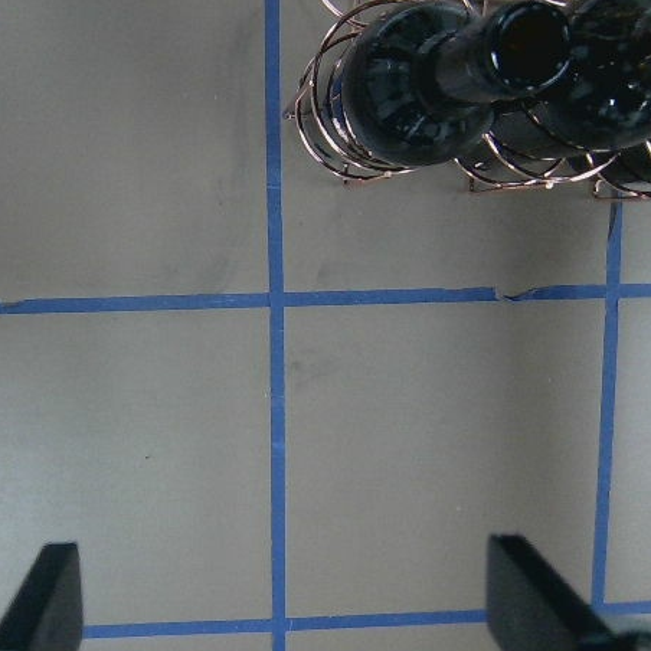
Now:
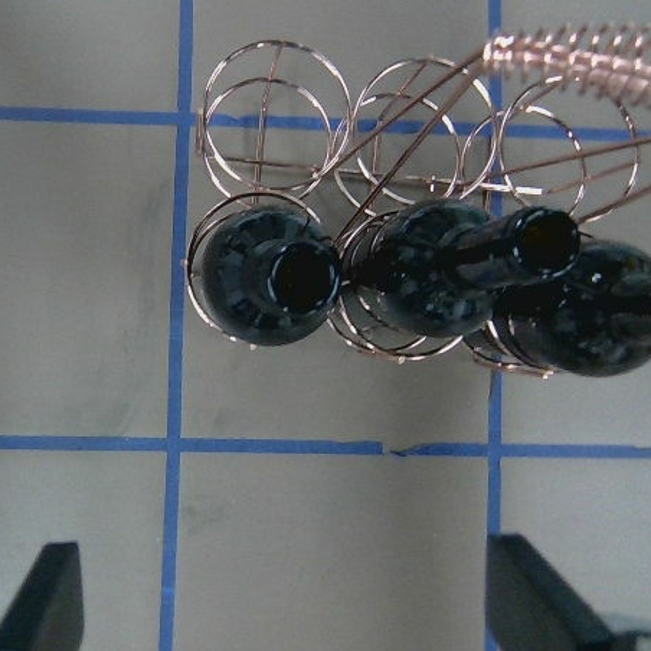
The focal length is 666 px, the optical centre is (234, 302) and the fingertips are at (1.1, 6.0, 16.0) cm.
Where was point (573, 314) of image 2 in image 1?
out of view
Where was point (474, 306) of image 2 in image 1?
out of view
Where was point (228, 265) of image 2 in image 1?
[378, 75]
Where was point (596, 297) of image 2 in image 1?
out of view
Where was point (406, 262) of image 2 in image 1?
[580, 62]
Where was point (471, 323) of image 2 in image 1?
[638, 133]
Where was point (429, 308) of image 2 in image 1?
[602, 114]
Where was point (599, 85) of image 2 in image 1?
out of view
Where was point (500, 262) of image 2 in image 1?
out of view
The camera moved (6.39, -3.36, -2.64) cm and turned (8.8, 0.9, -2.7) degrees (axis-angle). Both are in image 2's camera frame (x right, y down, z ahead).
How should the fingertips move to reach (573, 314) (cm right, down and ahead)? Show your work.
Same point in image 1: out of view, so can't triangulate
Estimated depth ≈ 32.9 cm
Right of the camera = (x - centre x) · depth / focal length = (573 - 234) · 32.9 / 666 = 16.7 cm
Down from the camera = (y - centre y) · depth / focal length = (314 - 302) · 32.9 / 666 = 0.6 cm
From the fingertips = (right, down, depth) - fingertips = (16.7, 0.6, 32.9) - (1.1, 6.0, 16.0) = (15.6, -5.4, 16.9) cm
Between the fingers? no
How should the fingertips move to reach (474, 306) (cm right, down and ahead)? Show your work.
Same point in image 1: out of view, so can't triangulate
Estimated depth ≈ 32.8 cm
Right of the camera = (x - centre x) · depth / focal length = (474 - 234) · 32.8 / 666 = 11.8 cm
Down from the camera = (y - centre y) · depth / focal length = (306 - 302) · 32.8 / 666 = 0.2 cm
From the fingertips = (right, down, depth) - fingertips = (11.8, 0.2, 32.8) - (1.1, 6.0, 16.0) = (10.7, -5.8, 16.8) cm
Between the fingers? no
